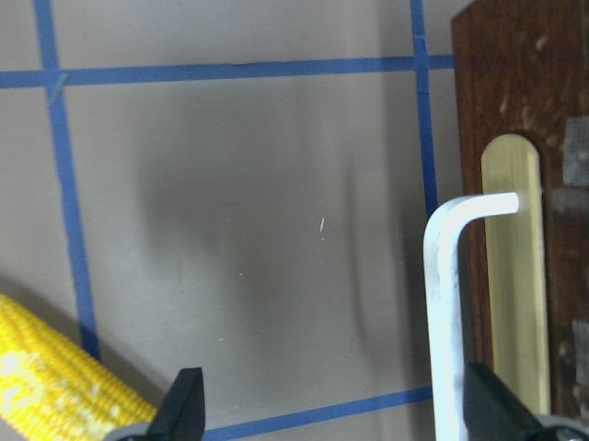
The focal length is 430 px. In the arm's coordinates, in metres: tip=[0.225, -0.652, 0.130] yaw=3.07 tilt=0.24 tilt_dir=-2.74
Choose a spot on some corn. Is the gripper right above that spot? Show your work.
Corn: pixel (60, 395)
Where the gripper would land: (275, 306)
Offset right in the picture ≈ -0.122 m
Offset up in the picture ≈ -0.032 m
Picture right, in the arm's axes = (cos(yaw), sin(yaw)) = (cos(3.07), sin(3.07)) = (-0.997, 0.072)
Picture up, in the arm's axes = (-sin(yaw), cos(yaw)) = (-0.072, -0.997)
Move = offset right × picture right + offset up × picture up = -0.122 × (-0.997, 0.072) + (-0.032) × (-0.072, -0.997) = (0.124, 0.023) m
Goal = tip + move = (0.225, -0.652) + (0.124, 0.023) = (0.349, -0.629) m
Distance to move = √(0.124² + 0.023²) = 0.126 m
Lined up (within 0.02 m)? 0.126 ≥ 0.02, so no
